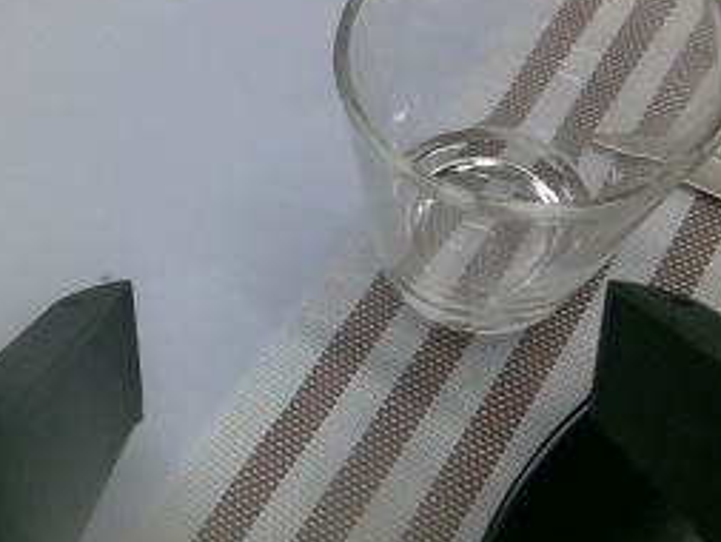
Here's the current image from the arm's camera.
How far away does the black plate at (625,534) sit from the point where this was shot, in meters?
Somewhere near 0.154 meters.
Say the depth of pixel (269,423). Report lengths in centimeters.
Its depth is about 17.8 centimeters.
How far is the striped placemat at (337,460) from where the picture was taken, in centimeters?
Close to 17.3 centimeters.
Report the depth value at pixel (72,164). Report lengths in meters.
It's 0.218 meters away.
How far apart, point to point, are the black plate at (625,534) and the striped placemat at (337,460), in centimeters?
It comes to 7.4 centimeters.
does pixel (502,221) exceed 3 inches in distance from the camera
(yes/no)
yes
